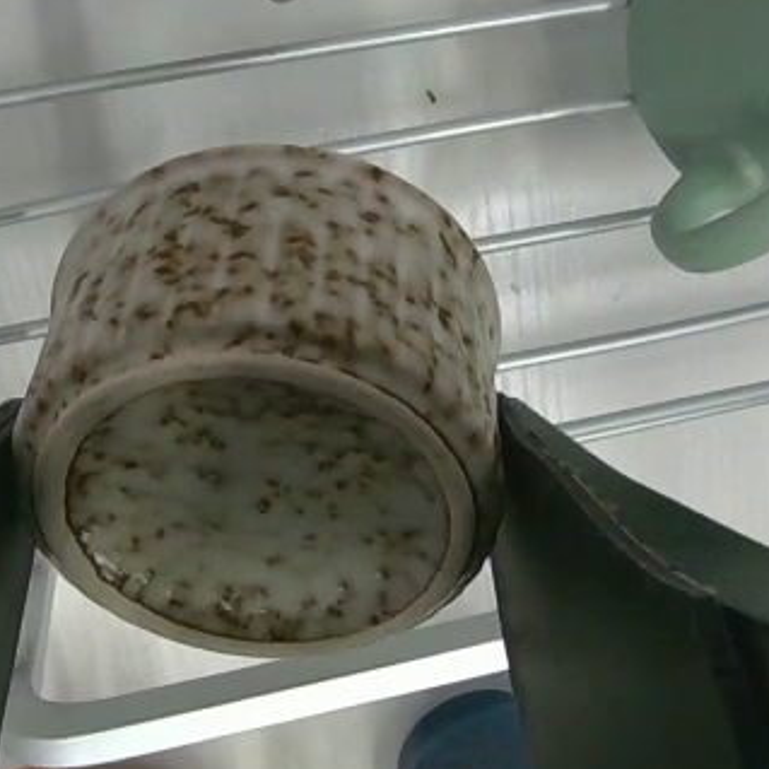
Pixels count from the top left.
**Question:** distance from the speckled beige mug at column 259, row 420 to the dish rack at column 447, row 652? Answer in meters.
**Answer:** 0.077

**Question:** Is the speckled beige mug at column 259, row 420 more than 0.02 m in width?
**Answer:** Yes

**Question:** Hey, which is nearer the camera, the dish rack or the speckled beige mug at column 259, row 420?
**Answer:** speckled beige mug

